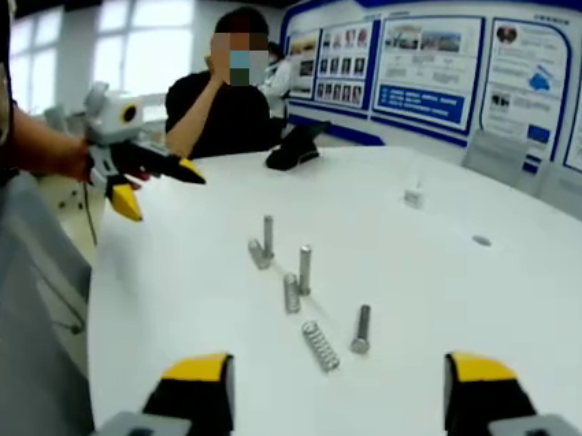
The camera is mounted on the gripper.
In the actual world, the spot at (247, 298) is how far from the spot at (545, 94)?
2.21 m

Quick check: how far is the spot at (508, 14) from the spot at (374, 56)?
1.55 m

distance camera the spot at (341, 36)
3.02 m

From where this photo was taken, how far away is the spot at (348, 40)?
2.95 m

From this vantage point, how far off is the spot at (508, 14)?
1.28 m

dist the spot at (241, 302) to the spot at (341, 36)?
3.65 m

